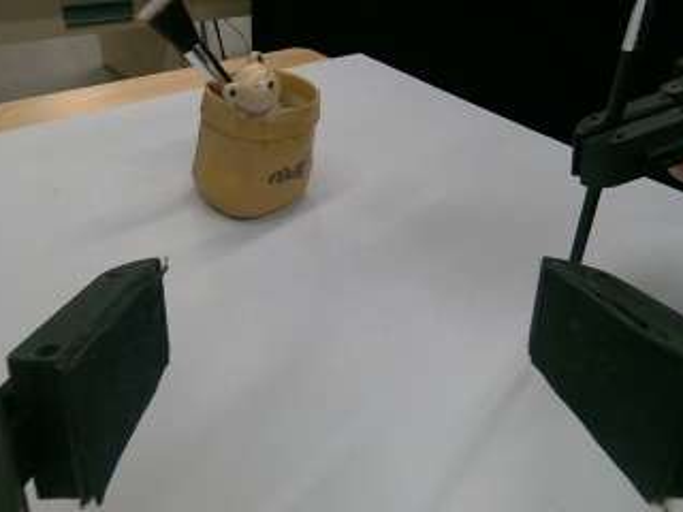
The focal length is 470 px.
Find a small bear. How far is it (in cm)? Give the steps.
Pixel: (252, 92)
Opposite edges: (239, 115), (272, 73)
Span in the image = sqrt((272 - 239)**2 + (115 - 73)**2) = 53 px
Real span ~ 3.0 cm
Distance from the camera = focal length * real span / span in the image = 470 * 3.0 / 53 = 26.6 cm
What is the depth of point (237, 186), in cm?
30.0
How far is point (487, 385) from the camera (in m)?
0.24
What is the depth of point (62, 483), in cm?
6.5
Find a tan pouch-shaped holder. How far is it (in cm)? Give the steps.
Pixel: (255, 152)
Opposite edges: (199, 136), (313, 151)
Span in the image = sqrt((313 - 199)**2 + (151 - 136)**2) = 115 px
Real span ~ 7.6 cm
Distance from the camera = focal length * real span / span in the image = 470 * 7.6 / 115 = 31.1 cm
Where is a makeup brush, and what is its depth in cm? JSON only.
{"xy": [186, 39], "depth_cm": 26.9}
